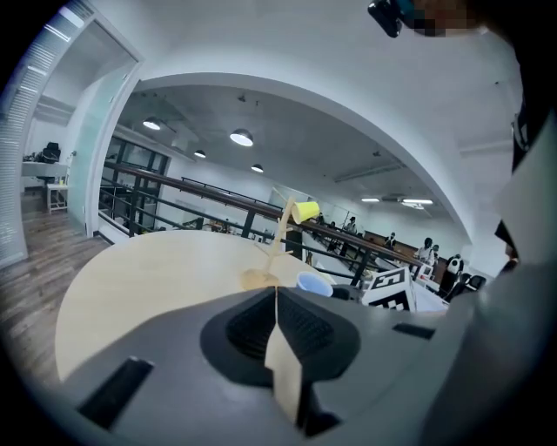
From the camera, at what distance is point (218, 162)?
5692mm

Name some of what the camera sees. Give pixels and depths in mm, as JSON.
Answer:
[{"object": "tree", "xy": [276, 247], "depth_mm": 439}]

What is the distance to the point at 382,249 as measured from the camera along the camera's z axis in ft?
3.918

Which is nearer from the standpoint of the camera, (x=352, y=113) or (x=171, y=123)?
(x=352, y=113)

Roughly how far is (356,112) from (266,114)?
3.144 meters

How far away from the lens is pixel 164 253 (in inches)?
15.58

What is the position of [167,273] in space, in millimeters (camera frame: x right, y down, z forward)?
(-333, 156, 316)

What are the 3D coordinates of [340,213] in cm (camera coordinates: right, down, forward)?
(340.0, -46.8, 660.7)

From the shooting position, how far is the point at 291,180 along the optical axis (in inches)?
240.59

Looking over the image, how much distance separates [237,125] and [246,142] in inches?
90.80

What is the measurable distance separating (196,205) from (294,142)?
536.6 centimetres

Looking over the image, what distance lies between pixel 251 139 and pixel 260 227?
448.6 centimetres

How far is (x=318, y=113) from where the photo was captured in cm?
254.3

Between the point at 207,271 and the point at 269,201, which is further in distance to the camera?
the point at 269,201

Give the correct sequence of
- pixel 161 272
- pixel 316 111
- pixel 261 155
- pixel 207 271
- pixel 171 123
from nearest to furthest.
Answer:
1. pixel 161 272
2. pixel 207 271
3. pixel 316 111
4. pixel 171 123
5. pixel 261 155

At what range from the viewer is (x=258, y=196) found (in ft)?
20.599

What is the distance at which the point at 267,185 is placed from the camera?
6165 mm

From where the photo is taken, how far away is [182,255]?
0.433 meters
